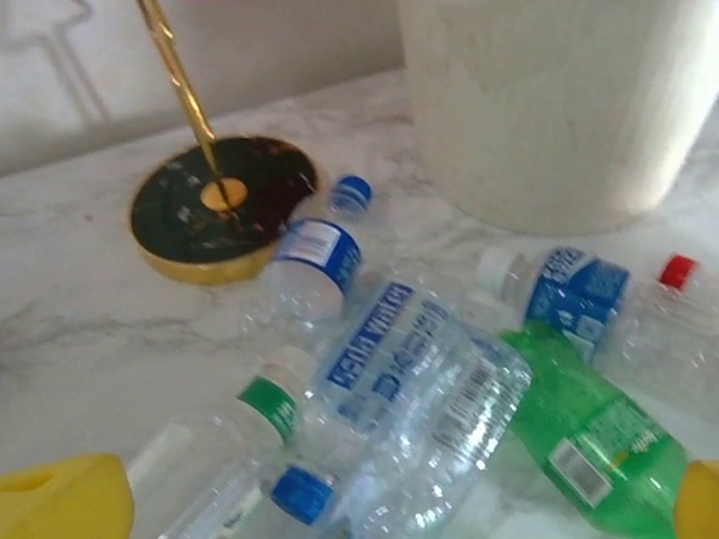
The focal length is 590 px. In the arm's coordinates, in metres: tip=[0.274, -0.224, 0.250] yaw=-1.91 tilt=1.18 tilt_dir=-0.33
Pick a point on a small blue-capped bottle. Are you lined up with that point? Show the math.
Small blue-capped bottle: at (311, 255)
Spot straight below the gripper: below the image
Offset right in the image ≈ -0.067 m
Offset up in the image ≈ 0.219 m
Image right, in the arm's axes = (cos(yaw), sin(yaw)) = (cos(-1.91), sin(-1.91)) = (-0.333, -0.943)
Image up, in the arm's axes = (-sin(yaw), cos(yaw)) = (0.943, -0.333)
Move = offset right · image right + offset up · image up = -0.067 · (-0.333, -0.943) + 0.219 · (0.943, -0.333) = (0.229, -0.010) m
Goal = tip + move = (0.274, -0.224) + (0.229, -0.010) = (0.503, -0.234) m
Distance to move = √(0.229² + (-0.010)²) = 0.229 m
Lined up (within 0.02 m)? 0.229 ≥ 0.02, so no
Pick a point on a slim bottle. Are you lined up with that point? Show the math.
Slim bottle: at (210, 511)
Spot straight below the gripper: below the image
Offset right in the image ≈ -0.101 m
Offset up in the image ≈ 0.060 m
Image right, in the arm's axes = (cos(yaw), sin(yaw)) = (cos(-1.91), sin(-1.91)) = (-0.333, -0.943)
Image up, in the arm's axes = (-sin(yaw), cos(yaw)) = (0.943, -0.333)
Move = offset right · image right + offset up · image up = -0.101 · (-0.333, -0.943) + 0.060 · (0.943, -0.333) = (0.090, 0.075) m
Goal = tip + move = (0.274, -0.224) + (0.090, 0.075) = (0.364, -0.149) m
Distance to move = √(0.090² + 0.075²) = 0.117 m
Lined up (within 0.02 m)? 0.117 ≥ 0.02, so no
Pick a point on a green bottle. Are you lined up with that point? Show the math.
Green bottle: at (593, 451)
Spot straight below the gripper: below the image
Offset right in the image ≈ 0.085 m
Offset up in the image ≈ 0.085 m
Image right, in the arm's axes = (cos(yaw), sin(yaw)) = (cos(-1.91), sin(-1.91)) = (-0.333, -0.943)
Image up, in the arm's axes = (-sin(yaw), cos(yaw)) = (0.943, -0.333)
Move = offset right · image right + offset up · image up = 0.085 · (-0.333, -0.943) + 0.085 · (0.943, -0.333) = (0.052, -0.108) m
Goal = tip + move = (0.274, -0.224) + (0.052, -0.108) = (0.326, -0.332) m
Distance to move = √(0.052² + (-0.108)²) = 0.120 m
Lined up (within 0.02 m)? 0.120 ≥ 0.02, so no
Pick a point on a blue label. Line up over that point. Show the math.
Blue label: at (593, 301)
Spot straight below the gripper: below the image
Offset right in the image ≈ 0.101 m
Offset up in the image ≈ 0.174 m
Image right, in the arm's axes = (cos(yaw), sin(yaw)) = (cos(-1.91), sin(-1.91)) = (-0.333, -0.943)
Image up, in the arm's axes = (-sin(yaw), cos(yaw)) = (0.943, -0.333)
Move = offset right · image right + offset up · image up = 0.101 · (-0.333, -0.943) + 0.174 · (0.943, -0.333) = (0.130, -0.153) m
Goal = tip + move = (0.274, -0.224) + (0.130, -0.153) = (0.404, -0.377) m
Distance to move = √(0.130² + (-0.153)²) = 0.201 m
Lined up before moving (within 0.02 m)? 0.201 ≥ 0.02, so no
